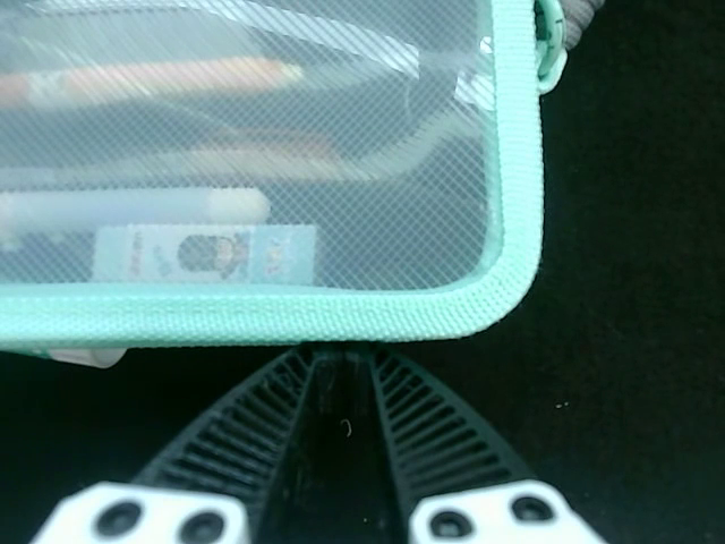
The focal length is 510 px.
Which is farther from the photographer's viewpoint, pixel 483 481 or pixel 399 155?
pixel 399 155

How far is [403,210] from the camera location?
0.433 ft

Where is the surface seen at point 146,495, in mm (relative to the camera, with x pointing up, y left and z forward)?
(-33, 34, 76)

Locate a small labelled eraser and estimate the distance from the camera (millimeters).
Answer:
[204, 252], 135 millimeters

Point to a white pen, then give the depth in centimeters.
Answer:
(136, 209), 13.9 centimeters

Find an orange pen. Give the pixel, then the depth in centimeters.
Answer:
(170,78), 14.6 centimeters

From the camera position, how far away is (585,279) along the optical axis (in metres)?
0.147

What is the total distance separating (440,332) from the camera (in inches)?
4.41

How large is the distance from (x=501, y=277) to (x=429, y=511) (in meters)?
0.055

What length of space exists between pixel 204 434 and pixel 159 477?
0.50 inches

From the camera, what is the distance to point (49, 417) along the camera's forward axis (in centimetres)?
15.1

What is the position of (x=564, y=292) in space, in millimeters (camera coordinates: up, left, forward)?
(-6, -54, 147)

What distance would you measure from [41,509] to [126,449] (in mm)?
30

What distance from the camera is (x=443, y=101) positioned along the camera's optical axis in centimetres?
13.6

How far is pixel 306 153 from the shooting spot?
0.456ft

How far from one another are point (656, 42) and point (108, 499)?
18.1 centimetres

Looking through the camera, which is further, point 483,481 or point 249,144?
point 249,144

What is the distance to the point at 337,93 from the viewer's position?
142 mm

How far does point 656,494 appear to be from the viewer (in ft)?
0.465

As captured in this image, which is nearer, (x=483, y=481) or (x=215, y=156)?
(x=483, y=481)
